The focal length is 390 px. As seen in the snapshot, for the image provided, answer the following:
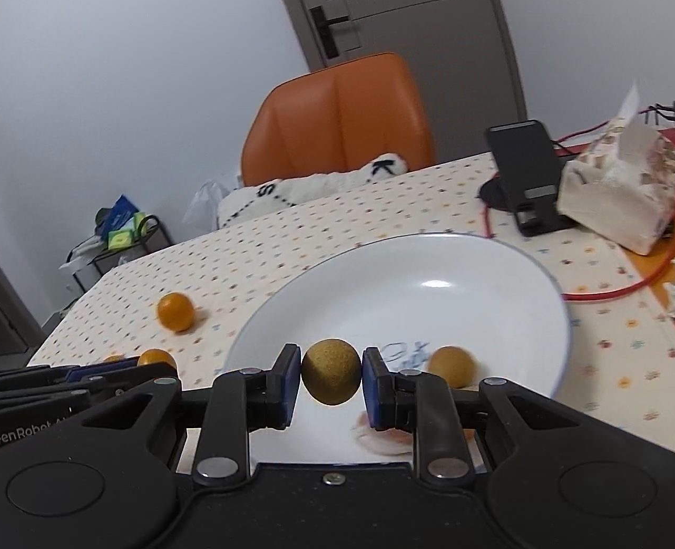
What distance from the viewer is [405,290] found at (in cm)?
28.4

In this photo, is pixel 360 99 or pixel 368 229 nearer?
pixel 368 229

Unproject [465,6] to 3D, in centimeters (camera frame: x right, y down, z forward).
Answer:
(54.2, -111.6, 130.8)

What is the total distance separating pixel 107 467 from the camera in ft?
0.167

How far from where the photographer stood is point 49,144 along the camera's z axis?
1.690m

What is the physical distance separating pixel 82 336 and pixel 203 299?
0.207 metres

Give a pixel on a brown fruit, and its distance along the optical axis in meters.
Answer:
(331, 372), 0.125 meters

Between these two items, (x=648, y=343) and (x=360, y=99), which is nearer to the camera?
(x=648, y=343)

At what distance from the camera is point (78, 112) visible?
160.1 cm

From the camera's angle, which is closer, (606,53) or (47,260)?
(606,53)

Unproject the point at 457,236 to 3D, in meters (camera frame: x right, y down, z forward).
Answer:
(0.085, -0.027, 0.270)

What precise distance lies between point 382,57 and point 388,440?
2.427 feet

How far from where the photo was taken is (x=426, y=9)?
1335 mm

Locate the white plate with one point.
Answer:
(555, 291)

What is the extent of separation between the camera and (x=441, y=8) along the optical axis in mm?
1324

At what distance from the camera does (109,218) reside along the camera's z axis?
178.2 cm

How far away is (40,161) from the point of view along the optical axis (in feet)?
5.722

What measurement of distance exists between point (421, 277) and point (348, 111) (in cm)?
61.7

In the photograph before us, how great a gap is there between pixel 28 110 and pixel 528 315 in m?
2.492
